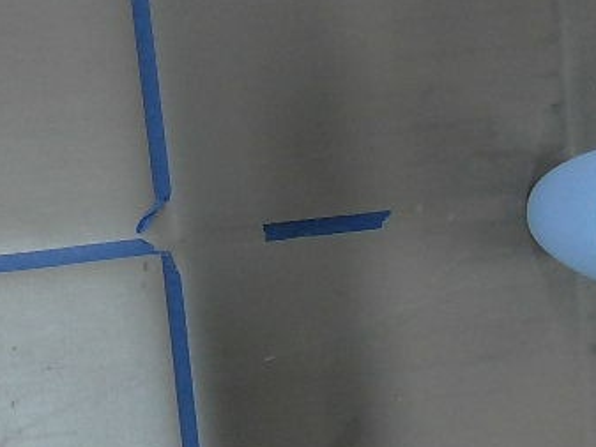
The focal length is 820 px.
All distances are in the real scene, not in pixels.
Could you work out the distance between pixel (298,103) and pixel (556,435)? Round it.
25 cm
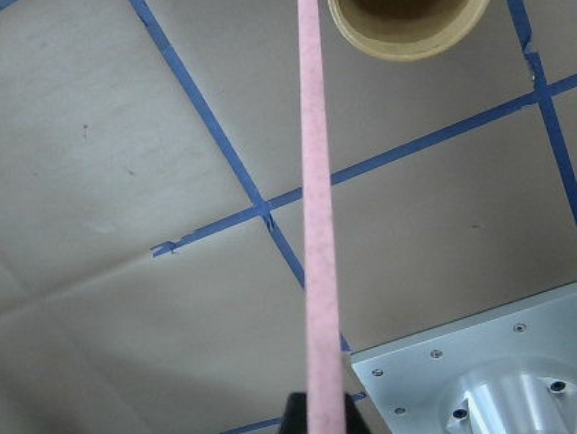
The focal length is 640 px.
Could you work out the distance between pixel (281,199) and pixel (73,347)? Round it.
28 cm
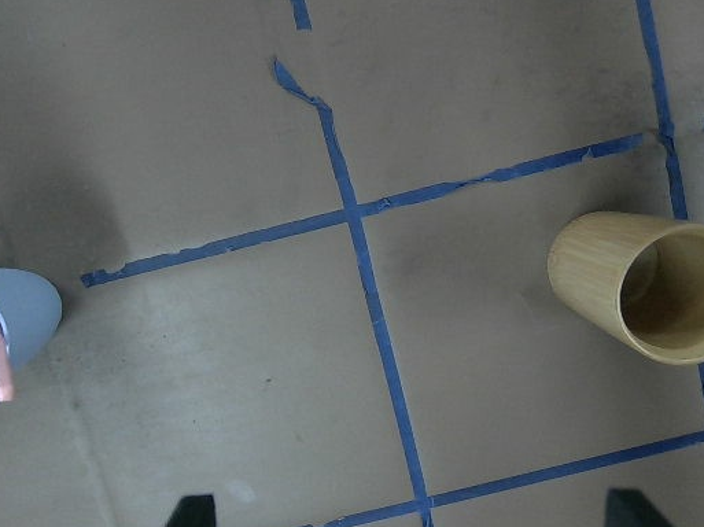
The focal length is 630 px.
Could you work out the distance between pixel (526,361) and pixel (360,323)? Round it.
13 cm
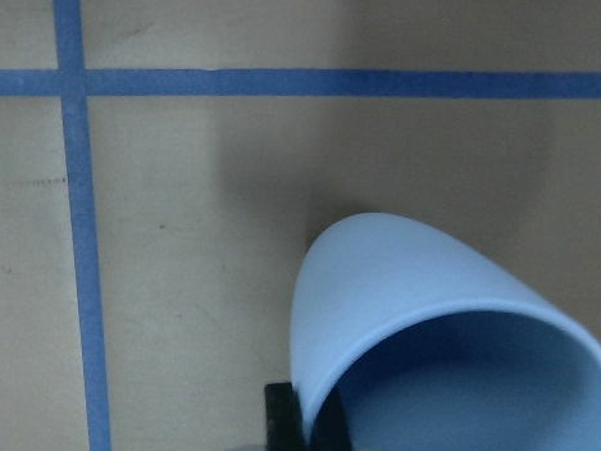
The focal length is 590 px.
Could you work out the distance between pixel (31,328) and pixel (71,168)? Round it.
7 cm
